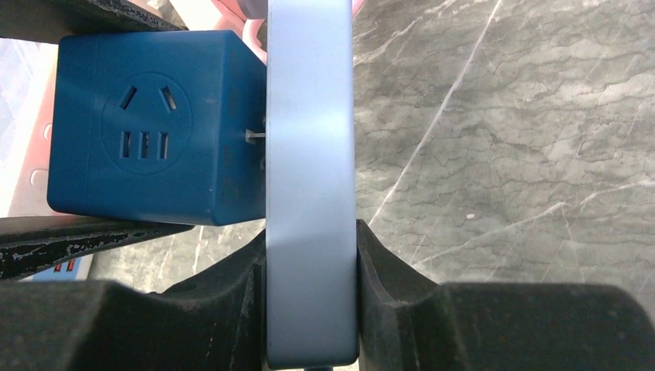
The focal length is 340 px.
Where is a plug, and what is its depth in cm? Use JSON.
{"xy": [160, 92], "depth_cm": 9.9}
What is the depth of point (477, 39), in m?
0.207
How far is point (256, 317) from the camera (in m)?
0.090
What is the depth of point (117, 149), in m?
0.101
